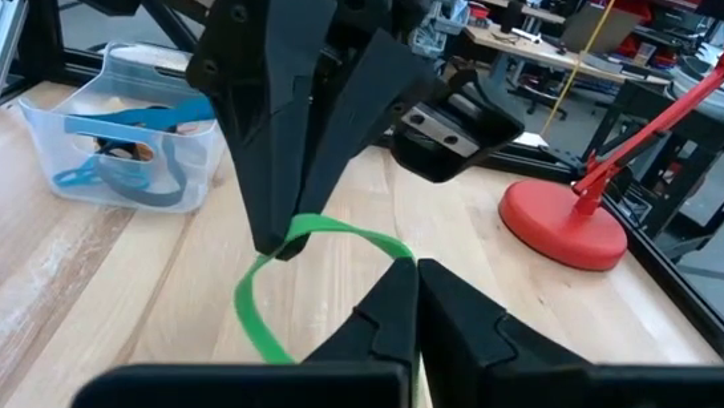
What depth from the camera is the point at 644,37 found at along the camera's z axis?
2525 millimetres

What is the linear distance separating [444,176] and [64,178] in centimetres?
31.8

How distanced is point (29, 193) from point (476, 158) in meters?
0.362

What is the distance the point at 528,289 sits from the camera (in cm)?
40.3

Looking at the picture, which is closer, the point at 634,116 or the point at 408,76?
the point at 408,76

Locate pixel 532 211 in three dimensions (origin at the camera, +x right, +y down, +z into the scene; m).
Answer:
(0.191, 0.009, 0.478)

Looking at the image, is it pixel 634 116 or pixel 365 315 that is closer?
pixel 365 315

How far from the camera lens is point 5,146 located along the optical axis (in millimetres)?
398

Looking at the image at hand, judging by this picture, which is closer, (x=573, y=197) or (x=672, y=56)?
(x=573, y=197)

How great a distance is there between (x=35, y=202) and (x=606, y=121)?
1.934 metres

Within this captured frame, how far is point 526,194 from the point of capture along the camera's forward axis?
0.509 metres

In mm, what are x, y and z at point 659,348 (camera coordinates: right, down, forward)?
(266, 130, 376)

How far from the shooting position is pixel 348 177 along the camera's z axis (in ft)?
1.631

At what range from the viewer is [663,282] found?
456 millimetres

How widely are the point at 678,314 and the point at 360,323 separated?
48.8 centimetres

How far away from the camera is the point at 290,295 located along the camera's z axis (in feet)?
1.082

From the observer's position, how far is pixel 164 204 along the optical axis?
0.371 meters
